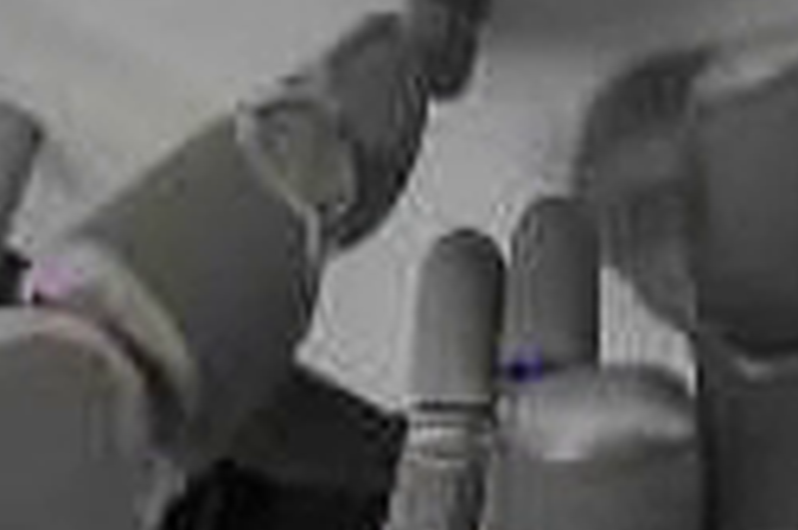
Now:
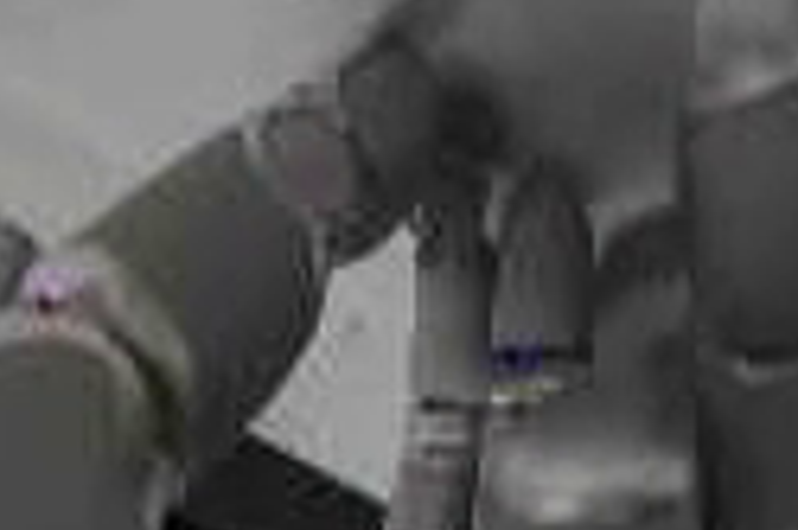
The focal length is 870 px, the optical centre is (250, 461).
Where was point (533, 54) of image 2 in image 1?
out of view
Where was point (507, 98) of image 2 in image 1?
out of view
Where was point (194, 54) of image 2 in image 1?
out of view
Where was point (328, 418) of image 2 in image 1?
[332, 314]
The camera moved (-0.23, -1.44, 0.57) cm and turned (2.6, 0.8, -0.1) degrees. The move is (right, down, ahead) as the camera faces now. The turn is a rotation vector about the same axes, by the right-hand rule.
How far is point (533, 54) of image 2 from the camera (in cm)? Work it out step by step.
In image 1: out of view, so can't triangulate
Depth by eye ≈ 10.7 cm
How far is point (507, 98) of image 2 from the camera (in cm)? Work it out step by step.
In image 1: out of view, so can't triangulate
Depth by eye ≈ 11.6 cm
